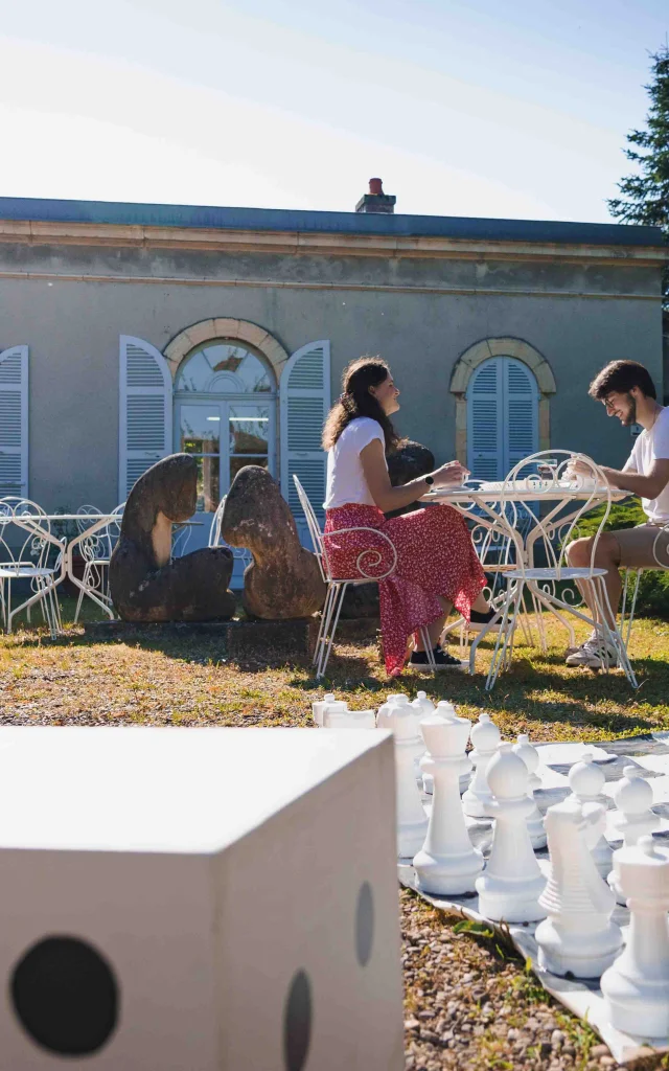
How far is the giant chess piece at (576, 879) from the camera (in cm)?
178.3
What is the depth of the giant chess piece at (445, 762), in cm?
221.1
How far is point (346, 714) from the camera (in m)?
2.68
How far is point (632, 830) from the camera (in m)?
2.05
